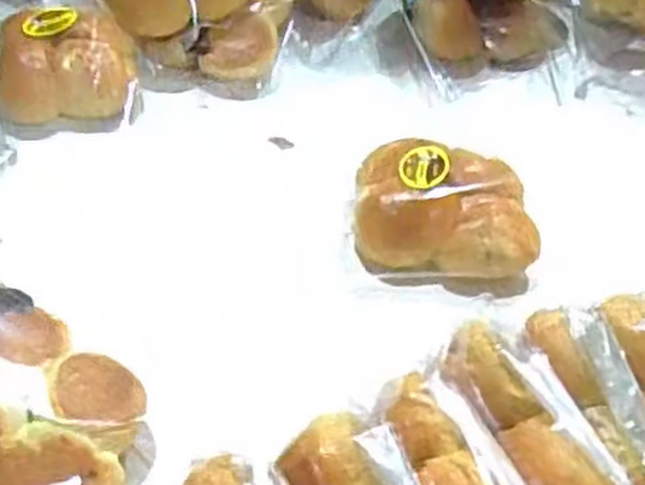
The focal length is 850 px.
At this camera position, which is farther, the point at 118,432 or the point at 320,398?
the point at 320,398

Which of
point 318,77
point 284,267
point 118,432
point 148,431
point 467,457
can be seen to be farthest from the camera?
point 318,77

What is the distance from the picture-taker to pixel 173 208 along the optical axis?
1.865 feet

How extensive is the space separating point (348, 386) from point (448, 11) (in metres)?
0.314

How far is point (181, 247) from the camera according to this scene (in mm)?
550

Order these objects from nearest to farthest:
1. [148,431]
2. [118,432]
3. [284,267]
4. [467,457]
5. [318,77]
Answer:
1. [467,457]
2. [118,432]
3. [148,431]
4. [284,267]
5. [318,77]

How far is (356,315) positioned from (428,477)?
18.2 cm

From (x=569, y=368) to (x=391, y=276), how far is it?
167 millimetres

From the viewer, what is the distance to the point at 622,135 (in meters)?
0.645

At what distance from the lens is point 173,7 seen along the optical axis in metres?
0.600

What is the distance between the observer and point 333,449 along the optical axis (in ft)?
1.153

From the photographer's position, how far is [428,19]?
654 mm

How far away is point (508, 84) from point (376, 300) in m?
0.231

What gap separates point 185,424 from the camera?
473mm

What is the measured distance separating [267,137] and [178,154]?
6.5cm

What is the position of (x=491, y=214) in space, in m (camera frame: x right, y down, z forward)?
(0.104, -0.017, 0.531)

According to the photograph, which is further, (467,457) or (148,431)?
(148,431)

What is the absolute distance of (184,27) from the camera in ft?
1.989

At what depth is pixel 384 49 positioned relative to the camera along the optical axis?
0.678 m

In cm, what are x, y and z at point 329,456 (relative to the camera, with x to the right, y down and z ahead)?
(0.2, 8.8, 35.1)

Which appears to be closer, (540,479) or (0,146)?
(540,479)

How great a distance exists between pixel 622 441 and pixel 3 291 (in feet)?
1.053

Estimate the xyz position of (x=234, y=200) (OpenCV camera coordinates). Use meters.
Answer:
(-0.061, -0.029, 0.578)
